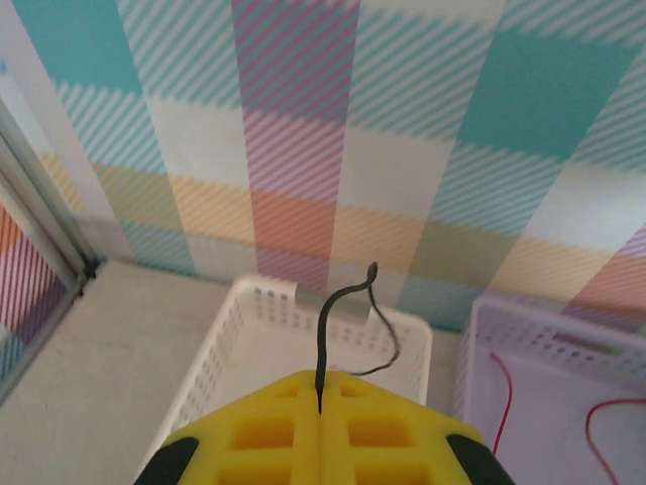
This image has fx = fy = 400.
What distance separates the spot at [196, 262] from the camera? 510 mm
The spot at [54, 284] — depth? 522 mm
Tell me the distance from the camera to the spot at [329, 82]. 295 mm
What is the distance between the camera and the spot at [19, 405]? 408 mm
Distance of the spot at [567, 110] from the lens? 275 mm
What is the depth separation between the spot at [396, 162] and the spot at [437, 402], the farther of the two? 93 mm
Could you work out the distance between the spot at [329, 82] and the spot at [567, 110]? 170 mm
